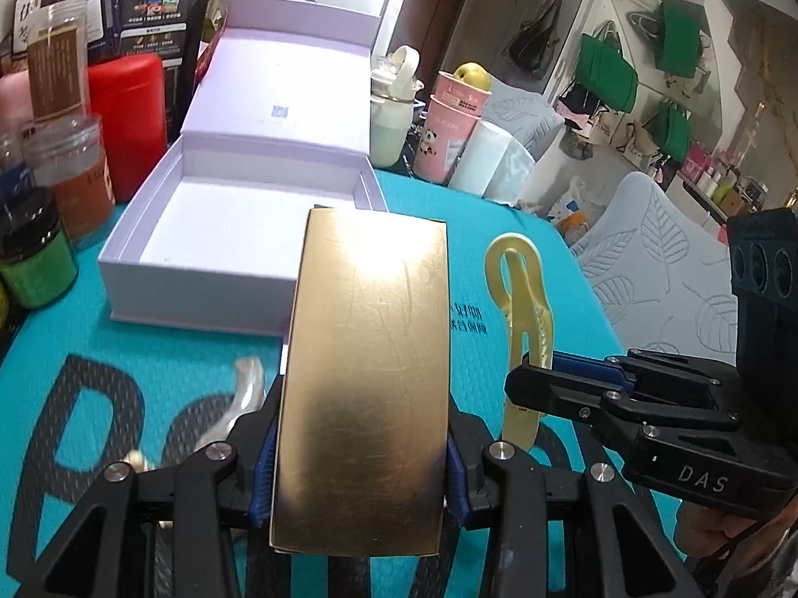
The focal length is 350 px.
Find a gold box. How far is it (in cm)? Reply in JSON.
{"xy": [365, 400], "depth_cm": 8.5}
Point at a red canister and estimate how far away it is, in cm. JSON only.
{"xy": [126, 87], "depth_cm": 23.7}
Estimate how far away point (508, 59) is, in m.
1.78
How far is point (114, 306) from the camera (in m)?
0.21
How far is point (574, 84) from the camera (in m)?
1.42
